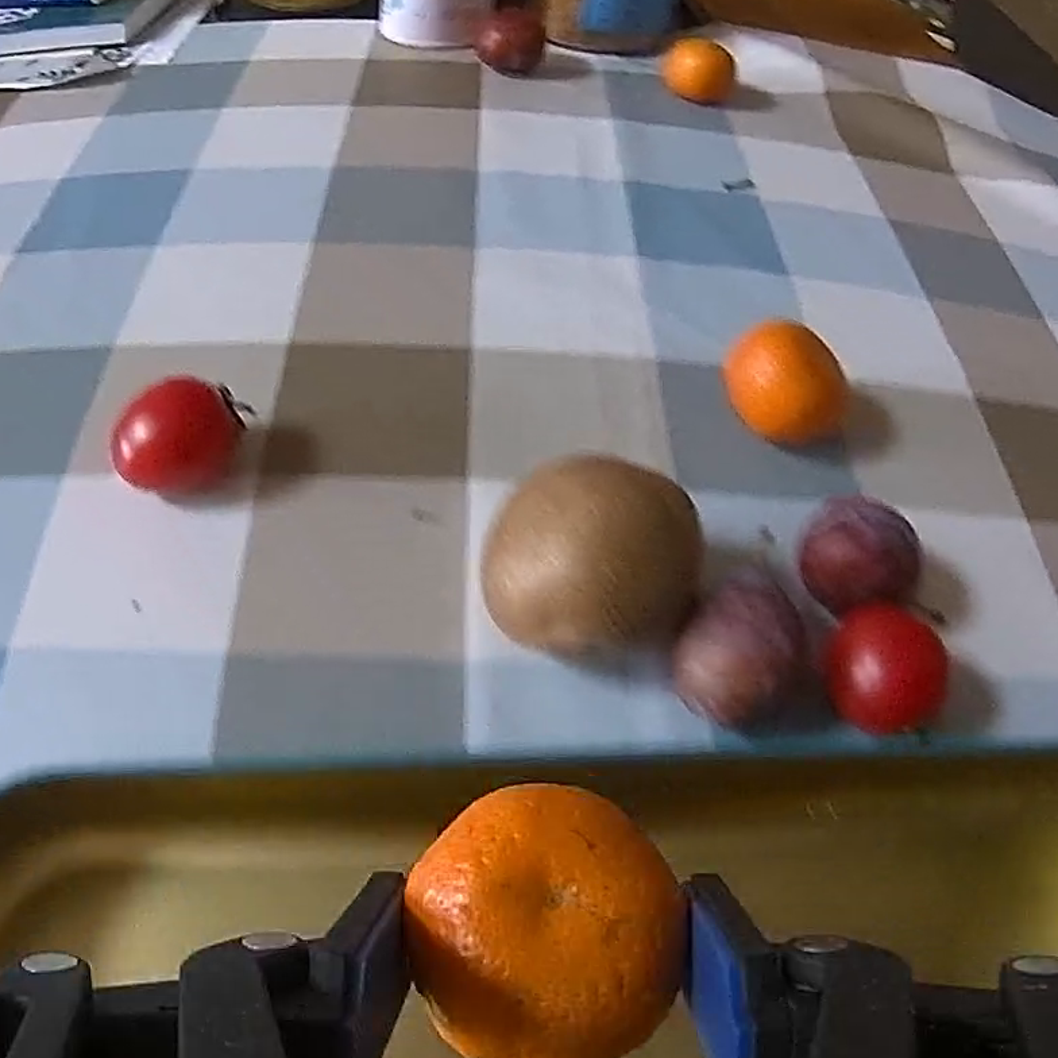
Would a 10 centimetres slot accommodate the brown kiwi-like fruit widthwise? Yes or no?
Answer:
yes
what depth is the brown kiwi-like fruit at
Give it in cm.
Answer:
around 23.6 centimetres
